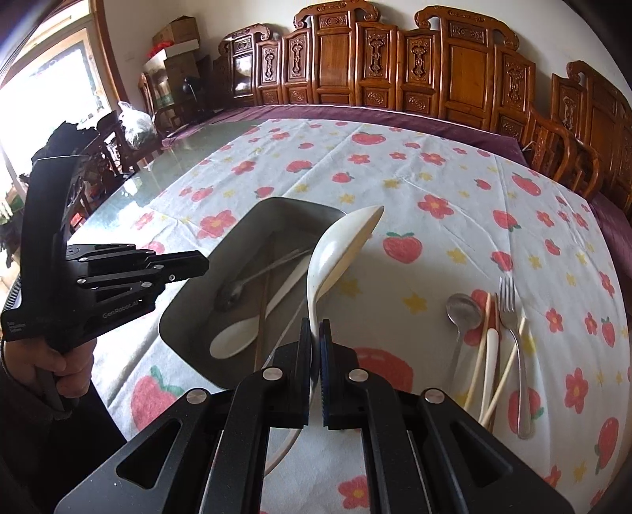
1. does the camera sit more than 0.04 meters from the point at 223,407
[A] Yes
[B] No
[A]
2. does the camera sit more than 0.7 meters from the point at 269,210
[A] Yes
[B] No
[B]
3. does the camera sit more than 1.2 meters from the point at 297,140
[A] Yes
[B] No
[B]
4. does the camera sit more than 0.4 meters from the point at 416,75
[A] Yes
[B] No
[A]
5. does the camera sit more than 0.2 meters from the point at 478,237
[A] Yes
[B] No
[A]
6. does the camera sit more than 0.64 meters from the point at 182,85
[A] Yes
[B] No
[A]
